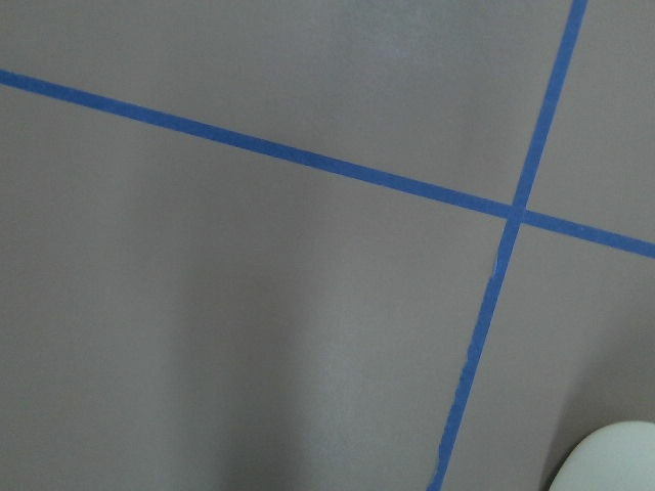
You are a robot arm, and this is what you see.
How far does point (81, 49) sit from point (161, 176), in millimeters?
104 millimeters
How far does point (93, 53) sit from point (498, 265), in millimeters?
320 millimeters
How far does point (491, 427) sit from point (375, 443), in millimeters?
85 millimeters
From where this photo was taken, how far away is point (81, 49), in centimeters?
32.9 centimeters
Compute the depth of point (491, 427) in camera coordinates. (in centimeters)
34.1 centimeters
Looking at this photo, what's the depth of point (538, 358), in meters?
0.337 meters
